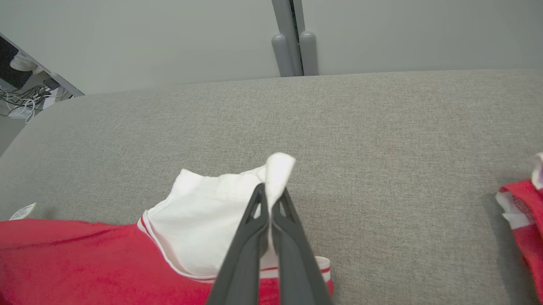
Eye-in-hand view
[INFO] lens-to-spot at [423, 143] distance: 8 inches
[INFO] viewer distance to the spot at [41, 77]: 51 inches
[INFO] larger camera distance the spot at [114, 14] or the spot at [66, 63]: the spot at [66, 63]
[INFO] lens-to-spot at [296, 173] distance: 8 inches
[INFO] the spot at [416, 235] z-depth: 6 inches
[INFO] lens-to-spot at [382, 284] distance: 6 inches
